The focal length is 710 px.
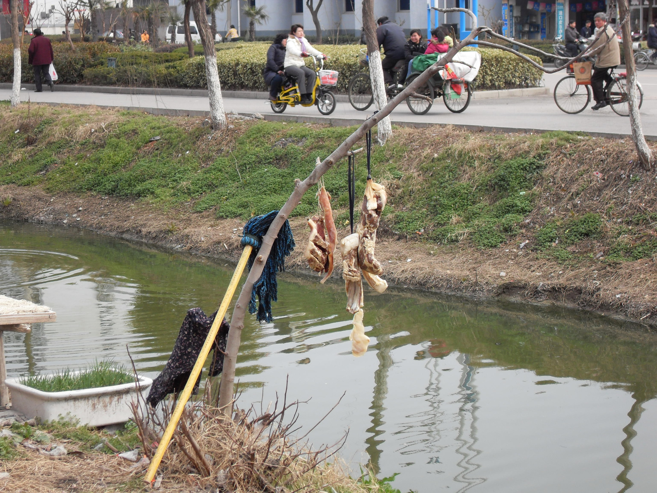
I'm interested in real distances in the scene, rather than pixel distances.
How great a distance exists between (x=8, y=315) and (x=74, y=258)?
5830 millimetres

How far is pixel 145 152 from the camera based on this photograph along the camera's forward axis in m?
13.2

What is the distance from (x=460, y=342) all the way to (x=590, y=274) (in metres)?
1.86

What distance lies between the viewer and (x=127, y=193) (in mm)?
12398

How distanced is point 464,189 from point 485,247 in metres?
1.20

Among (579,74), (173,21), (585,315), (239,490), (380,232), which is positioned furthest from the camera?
(173,21)

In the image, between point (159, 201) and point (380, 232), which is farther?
point (159, 201)

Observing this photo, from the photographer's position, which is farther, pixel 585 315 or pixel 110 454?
pixel 585 315

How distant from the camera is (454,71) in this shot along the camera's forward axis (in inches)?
491

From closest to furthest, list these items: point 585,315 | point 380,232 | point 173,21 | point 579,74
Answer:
point 585,315 < point 380,232 < point 579,74 < point 173,21

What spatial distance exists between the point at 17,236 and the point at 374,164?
5.61 m

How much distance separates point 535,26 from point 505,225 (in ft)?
99.7

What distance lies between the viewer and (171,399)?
4.27 metres

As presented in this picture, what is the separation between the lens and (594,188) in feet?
27.5

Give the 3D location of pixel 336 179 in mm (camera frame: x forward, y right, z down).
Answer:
(10484, 112, -989)

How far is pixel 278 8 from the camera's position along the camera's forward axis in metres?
37.8

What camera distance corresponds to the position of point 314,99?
1339cm

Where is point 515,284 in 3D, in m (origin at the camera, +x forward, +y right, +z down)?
(7.61, 2.00, 0.40)

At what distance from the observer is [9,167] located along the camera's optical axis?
1427 cm

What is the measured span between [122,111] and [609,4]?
20.2 m

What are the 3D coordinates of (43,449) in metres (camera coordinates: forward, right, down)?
(3.73, -1.49, 1.06)

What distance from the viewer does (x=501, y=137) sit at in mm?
9859

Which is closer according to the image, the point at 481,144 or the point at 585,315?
the point at 585,315
